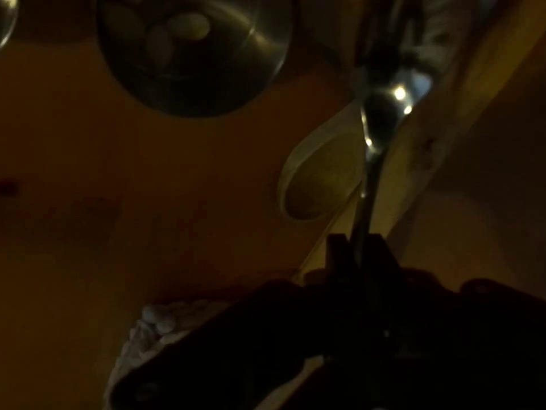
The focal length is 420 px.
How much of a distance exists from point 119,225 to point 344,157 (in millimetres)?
140

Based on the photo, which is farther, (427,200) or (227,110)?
(427,200)

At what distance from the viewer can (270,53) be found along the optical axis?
18.3cm

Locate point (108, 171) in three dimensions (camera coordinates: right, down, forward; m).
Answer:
(-0.084, -0.017, 0.215)

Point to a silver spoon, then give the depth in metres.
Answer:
(381,122), 0.133 metres

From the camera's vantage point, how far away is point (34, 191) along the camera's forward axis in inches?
8.17

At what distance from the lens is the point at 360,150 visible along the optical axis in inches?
10.31

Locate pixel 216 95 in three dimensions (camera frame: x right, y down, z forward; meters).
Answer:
(-0.025, -0.048, 0.184)

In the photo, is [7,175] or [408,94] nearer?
[408,94]

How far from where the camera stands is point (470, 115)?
23.0 cm

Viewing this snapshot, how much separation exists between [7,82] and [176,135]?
74 mm

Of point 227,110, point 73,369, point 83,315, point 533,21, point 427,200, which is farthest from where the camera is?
point 73,369

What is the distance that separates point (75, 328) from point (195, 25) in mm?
219

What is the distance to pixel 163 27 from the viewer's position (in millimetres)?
174

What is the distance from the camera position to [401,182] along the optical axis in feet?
0.861

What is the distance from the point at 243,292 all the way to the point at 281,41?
210 millimetres

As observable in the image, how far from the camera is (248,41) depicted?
18.7cm

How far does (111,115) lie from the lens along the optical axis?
0.644 feet
